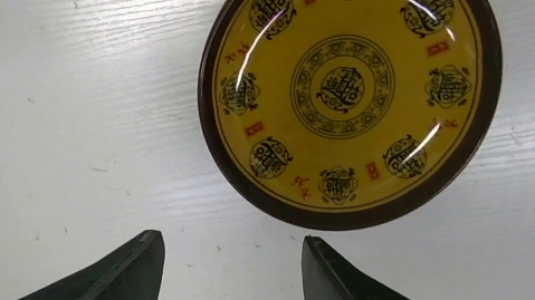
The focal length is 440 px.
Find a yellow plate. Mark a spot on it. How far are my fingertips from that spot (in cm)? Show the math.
Where the fingertips would meet: pixel (228, 242), depth ≈ 14.9 cm
Yellow plate: pixel (352, 69), depth ≈ 22.5 cm
Ahead = object depth − fingertip depth = 22.5 − 14.9 = 7.6 cm
Right of the fingertips ≈ 6.0 cm
Down from the fingertips ≈ -8.1 cm
Total distance = √(ahead² + right² + down²) = √(7.6² + 6.0² + (-8.1)²) = 12.6 cm
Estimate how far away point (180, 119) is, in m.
0.264
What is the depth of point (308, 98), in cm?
23.2
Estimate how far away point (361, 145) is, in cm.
24.3
